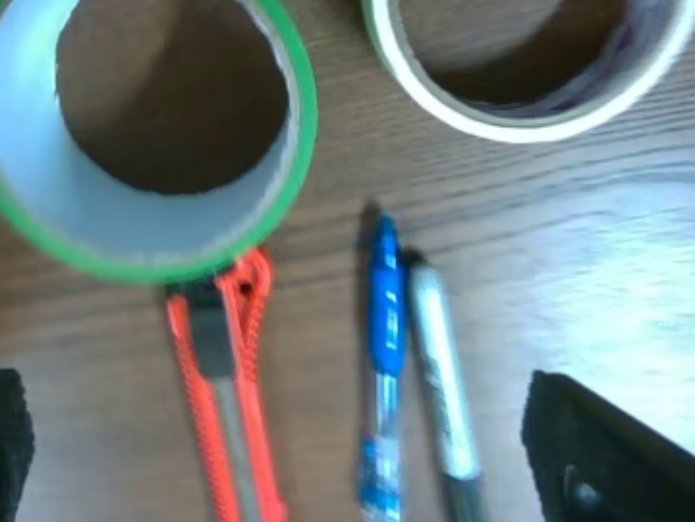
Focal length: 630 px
Held up as a printed transparency and seen from its reverse side, which side of the blue pen located at column 389, row 327 would the green tape roll located at column 136, row 234 be on, right or left?
right

Coming at the orange box cutter located at column 217, row 306 from the side opposite the blue pen located at column 389, row 327: is that the left or right in the camera image?
left

Say the green tape roll located at column 136, row 234 is blown leftward. Does it drift toward the edge or the middle of the image?
the edge

In top-left-origin pixel coordinates, is the y of the blue pen located at column 389, row 327 minus the y of the green tape roll located at column 136, row 234 negative or positive?
positive

